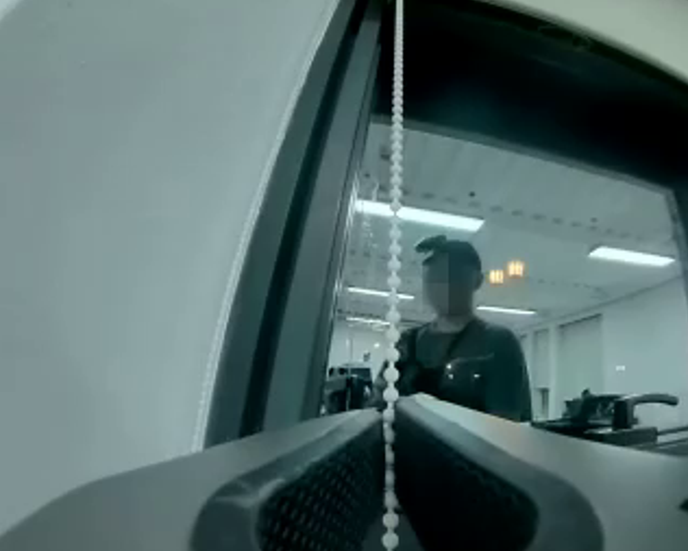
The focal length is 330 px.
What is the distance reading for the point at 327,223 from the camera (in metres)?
0.323

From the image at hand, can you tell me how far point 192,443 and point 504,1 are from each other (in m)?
0.744

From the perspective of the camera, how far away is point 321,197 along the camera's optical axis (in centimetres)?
33.2

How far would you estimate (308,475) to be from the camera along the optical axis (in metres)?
0.069

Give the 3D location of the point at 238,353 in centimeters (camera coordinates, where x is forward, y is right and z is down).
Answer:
(25.5, -8.4, 6.2)

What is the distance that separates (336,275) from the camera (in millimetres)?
313

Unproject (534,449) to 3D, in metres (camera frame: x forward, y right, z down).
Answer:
(0.065, 0.044, 0.042)

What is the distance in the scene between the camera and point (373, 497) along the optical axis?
0.329 feet

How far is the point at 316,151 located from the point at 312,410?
26.0 cm

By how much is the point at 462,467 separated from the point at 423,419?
2.1 centimetres

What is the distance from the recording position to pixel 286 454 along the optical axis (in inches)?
2.90

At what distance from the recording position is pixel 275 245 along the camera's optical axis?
0.285 meters

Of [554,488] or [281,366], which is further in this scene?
[281,366]

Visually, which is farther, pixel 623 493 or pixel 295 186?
pixel 295 186

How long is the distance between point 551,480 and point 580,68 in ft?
2.500

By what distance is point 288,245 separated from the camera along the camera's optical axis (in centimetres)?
30.2

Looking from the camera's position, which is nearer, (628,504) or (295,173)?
(628,504)

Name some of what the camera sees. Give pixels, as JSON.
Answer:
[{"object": "bead chain", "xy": [397, 129]}, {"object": "glass", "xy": [556, 308]}]
